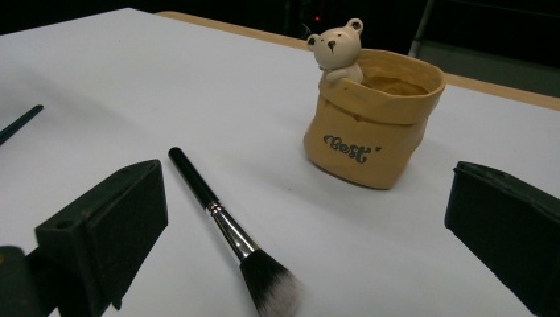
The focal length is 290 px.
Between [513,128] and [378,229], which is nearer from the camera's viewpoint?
[378,229]

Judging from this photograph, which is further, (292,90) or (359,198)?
(292,90)

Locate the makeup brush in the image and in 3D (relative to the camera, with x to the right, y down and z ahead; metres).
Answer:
(221, 221), at (-0.035, 0.038, 0.173)

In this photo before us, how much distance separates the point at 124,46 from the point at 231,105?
0.242 meters

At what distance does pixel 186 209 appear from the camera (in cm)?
19.3

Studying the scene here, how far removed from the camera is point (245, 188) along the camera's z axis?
0.686 feet

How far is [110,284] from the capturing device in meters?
0.061

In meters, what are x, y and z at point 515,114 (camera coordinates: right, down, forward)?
(0.252, -0.047, 0.304)

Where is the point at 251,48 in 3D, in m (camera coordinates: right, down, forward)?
(-0.042, -0.166, 0.433)

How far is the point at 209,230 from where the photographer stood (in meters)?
0.180

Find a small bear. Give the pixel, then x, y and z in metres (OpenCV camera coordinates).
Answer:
[337, 45], at (0.033, -0.064, 0.163)

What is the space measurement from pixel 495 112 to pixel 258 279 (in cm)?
31.1

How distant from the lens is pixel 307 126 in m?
0.273

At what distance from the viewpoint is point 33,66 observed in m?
0.360

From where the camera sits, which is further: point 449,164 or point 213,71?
point 213,71

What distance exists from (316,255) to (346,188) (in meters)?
0.062

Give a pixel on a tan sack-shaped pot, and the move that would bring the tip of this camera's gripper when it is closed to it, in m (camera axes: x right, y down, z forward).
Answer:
(369,124), offset (0.046, -0.027, 0.063)

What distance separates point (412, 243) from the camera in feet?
0.575

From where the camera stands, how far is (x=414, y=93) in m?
0.206

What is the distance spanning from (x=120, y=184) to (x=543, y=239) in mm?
97
